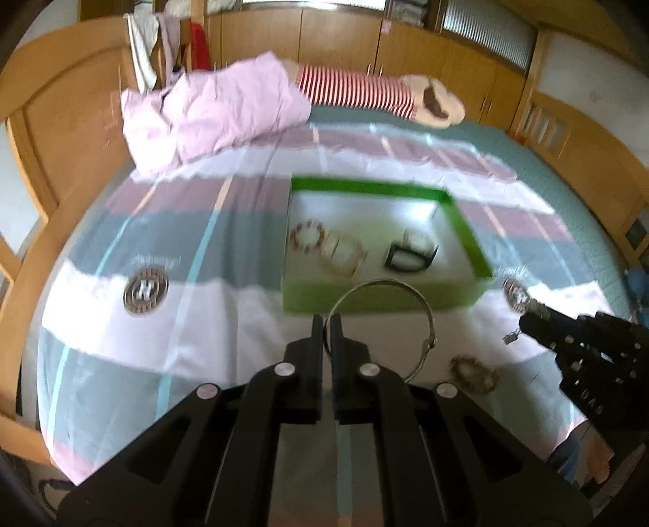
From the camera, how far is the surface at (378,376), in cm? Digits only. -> 7.4
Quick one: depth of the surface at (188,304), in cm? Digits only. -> 29.0
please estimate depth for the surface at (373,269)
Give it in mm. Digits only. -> 357
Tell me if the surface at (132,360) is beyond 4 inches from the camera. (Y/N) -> Y
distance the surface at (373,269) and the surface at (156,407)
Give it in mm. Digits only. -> 343
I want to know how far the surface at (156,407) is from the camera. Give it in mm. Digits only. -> 196
